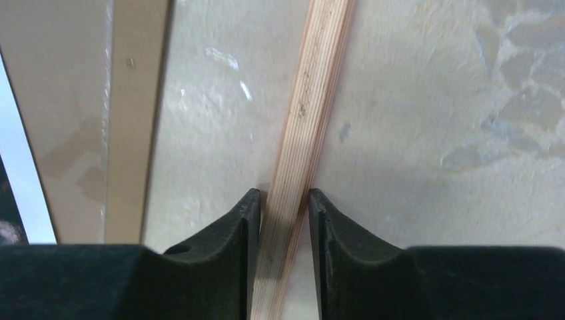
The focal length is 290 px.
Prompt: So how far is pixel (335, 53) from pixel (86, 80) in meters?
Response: 0.12

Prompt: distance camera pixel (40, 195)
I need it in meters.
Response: 0.15

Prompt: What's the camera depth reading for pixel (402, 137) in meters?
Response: 0.14

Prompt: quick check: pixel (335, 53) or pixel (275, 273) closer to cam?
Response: pixel (335, 53)

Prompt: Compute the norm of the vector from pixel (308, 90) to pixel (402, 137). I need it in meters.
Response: 0.05

